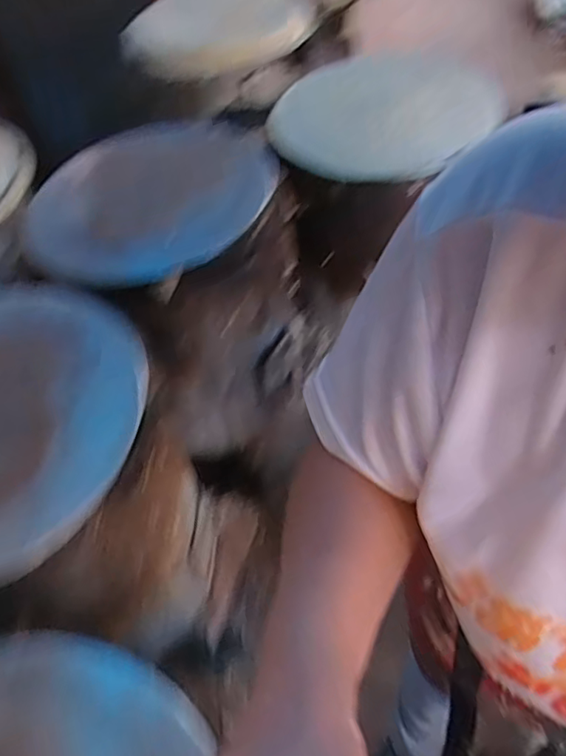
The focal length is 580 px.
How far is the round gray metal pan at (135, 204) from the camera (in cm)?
86.7
